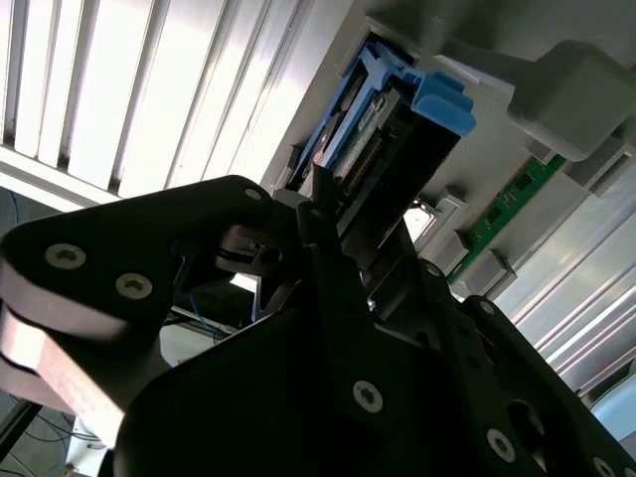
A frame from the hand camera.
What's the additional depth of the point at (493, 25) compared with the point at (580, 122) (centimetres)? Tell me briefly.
by 10.8 cm
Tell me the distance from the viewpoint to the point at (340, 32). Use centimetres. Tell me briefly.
Looks like 23.5 cm.
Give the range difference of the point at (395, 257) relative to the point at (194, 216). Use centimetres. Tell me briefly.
Close to 4.1 cm.
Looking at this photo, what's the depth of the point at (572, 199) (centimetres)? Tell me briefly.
It's about 28.2 cm away.
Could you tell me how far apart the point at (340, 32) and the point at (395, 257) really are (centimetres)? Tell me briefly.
16.6 cm or so.
